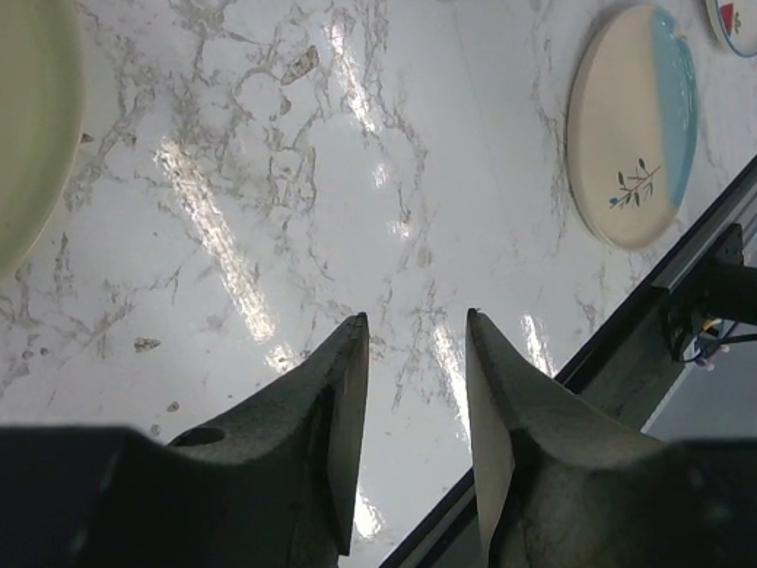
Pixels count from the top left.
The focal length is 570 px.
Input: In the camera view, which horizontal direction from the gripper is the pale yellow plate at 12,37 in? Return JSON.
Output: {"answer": "left"}
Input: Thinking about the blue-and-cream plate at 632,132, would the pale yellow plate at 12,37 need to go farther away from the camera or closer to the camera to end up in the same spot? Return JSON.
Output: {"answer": "farther"}
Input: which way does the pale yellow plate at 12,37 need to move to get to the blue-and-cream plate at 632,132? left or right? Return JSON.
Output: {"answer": "right"}
